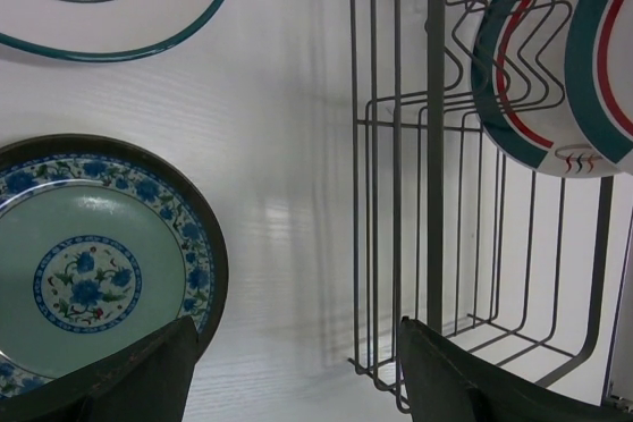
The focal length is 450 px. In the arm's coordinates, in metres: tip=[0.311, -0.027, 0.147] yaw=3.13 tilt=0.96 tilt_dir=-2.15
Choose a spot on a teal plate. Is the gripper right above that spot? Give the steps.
Teal plate: at (85, 244)
Going straight down, the gripper lands at: (155, 285)
Offset right in the image ≈ -0.036 m
Offset up in the image ≈ 0.026 m
Image right, in the arm's axes = (cos(yaw), sin(yaw)) = (cos(3.13), sin(3.13)) = (-1.000, 0.012)
Image up, in the arm's axes = (-sin(yaw), cos(yaw)) = (-0.012, -1.000)
Move = offset right × image right + offset up × image up = -0.036 × (-1.000, 0.012) + 0.026 × (-0.012, -1.000) = (0.036, -0.026) m
Goal = tip + move = (0.311, -0.027) + (0.036, -0.026) = (0.347, -0.053) m
Distance to move = √(0.036² + (-0.026)²) = 0.044 m
Lined up (within 0.02 m)? 0.044 ≥ 0.02, so no
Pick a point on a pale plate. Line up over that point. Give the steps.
Pale plate: at (110, 31)
Going straight down, the gripper lands at: (155, 285)
Offset right in the image ≈ -0.020 m
Offset up in the image ≈ 0.136 m
Image right, in the arm's axes = (cos(yaw), sin(yaw)) = (cos(3.13), sin(3.13)) = (-1.000, 0.012)
Image up, in the arm's axes = (-sin(yaw), cos(yaw)) = (-0.012, -1.000)
Move = offset right × image right + offset up × image up = -0.020 × (-1.000, 0.012) + 0.136 × (-0.012, -1.000) = (0.018, -0.136) m
Goal = tip + move = (0.311, -0.027) + (0.018, -0.136) = (0.329, -0.163) m
Distance to move = √(0.018² + (-0.136)²) = 0.137 m
Lined up already (within 0.02 m)? 0.137 ≥ 0.02, so no
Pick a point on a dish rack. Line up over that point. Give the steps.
Dish rack: at (496, 260)
Going straight down, the gripper lands at: (155, 285)
Offset right in the image ≈ 0.376 m
Offset up in the image ≈ -0.008 m (as if seen from straight overhead; perspective puts the point's pixel above the landing spot)
Image right, in the arm's axes = (cos(yaw), sin(yaw)) = (cos(3.13), sin(3.13)) = (-1.000, 0.012)
Image up, in the arm's axes = (-sin(yaw), cos(yaw)) = (-0.012, -1.000)
Move = offset right × image right + offset up × image up = 0.376 × (-1.000, 0.012) + (-0.008) × (-0.012, -1.000) = (-0.376, 0.013) m
Goal = tip + move = (0.311, -0.027) + (-0.376, 0.013) = (-0.065, -0.014) m
Distance to move = √((-0.376)² + 0.013²) = 0.376 m
Lined up already (within 0.02 m)? 0.376 ≥ 0.02, so no
